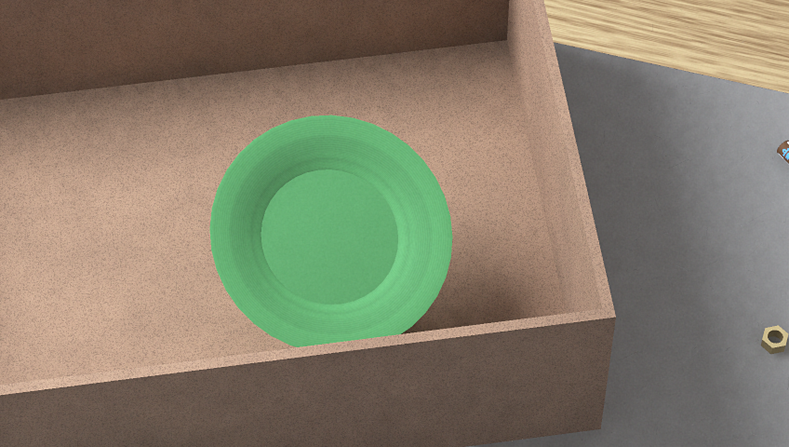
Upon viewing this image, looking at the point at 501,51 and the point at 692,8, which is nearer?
the point at 501,51

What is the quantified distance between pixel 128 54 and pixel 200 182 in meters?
0.128

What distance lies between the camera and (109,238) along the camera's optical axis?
2081 mm

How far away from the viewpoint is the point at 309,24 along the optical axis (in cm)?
213.7

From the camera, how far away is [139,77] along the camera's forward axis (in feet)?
7.097

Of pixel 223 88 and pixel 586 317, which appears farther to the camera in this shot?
pixel 223 88

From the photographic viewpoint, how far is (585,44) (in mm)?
3172

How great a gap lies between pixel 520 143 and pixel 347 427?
0.340 metres

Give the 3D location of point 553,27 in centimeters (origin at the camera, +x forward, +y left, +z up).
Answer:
(318.7, -20.2, 24.9)

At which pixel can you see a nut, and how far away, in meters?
(776, 333), 2.027 meters

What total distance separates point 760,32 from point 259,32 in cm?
120.0

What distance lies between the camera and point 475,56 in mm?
2185

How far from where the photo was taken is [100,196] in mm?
2104

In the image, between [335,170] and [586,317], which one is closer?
[586,317]

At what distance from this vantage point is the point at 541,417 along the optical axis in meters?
1.954

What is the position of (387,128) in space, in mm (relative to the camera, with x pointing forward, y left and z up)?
(2142, 6, 81)

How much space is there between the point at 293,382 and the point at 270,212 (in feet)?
0.558

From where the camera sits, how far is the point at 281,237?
6.435ft
